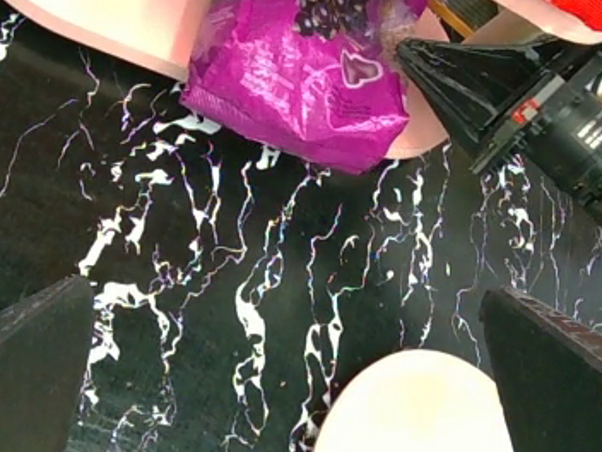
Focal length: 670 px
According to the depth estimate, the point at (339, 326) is 443 millimetres from the camera.
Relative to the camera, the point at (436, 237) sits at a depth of 522 millimetres.
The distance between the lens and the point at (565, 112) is 399 millimetres.
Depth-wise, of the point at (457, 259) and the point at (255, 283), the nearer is the point at (255, 283).
